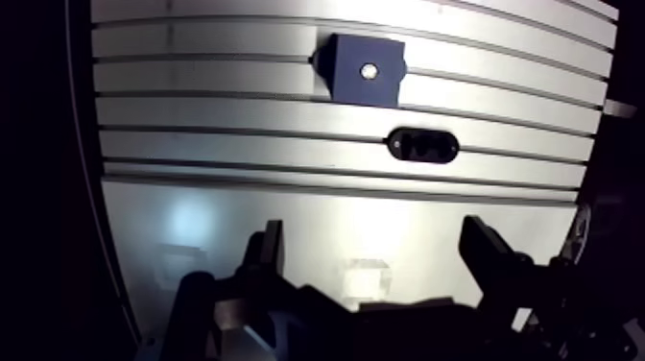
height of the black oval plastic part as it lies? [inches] 1.3 inches
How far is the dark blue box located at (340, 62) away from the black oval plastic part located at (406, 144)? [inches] 6.3 inches
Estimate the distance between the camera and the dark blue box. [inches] 14.9 inches
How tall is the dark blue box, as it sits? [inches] 2.8 inches
